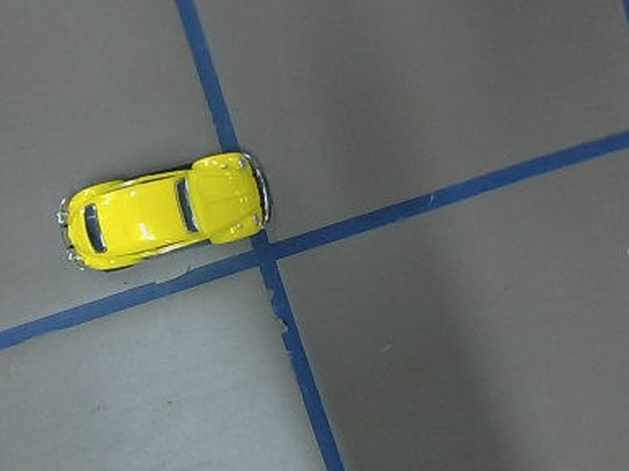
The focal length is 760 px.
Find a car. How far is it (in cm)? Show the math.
Pixel: (119, 221)
Edges: (63, 236), (267, 187)
Size in pixels = √((267 - 63)² + (236 - 187)²) = 210 px
True size ≈ 11.3 cm
Depth = focal length × true size / size in pixels = 760 × 11.3 / 210 = 40.9 cm
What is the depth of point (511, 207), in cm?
43.6
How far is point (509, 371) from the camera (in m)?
0.448
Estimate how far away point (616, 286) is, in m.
0.446
